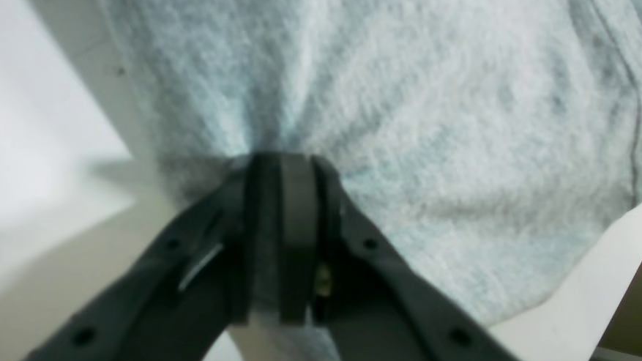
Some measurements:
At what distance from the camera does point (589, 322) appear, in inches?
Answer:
About 9.6 inches from the camera.
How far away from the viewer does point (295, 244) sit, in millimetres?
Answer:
About 87 millimetres.
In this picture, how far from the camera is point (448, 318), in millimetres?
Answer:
66 millimetres or so.
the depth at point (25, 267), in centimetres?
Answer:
That's 9.1 centimetres.
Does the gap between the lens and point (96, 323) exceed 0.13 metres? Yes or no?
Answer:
no
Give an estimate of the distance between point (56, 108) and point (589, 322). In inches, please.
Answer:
My estimate is 11.3 inches.
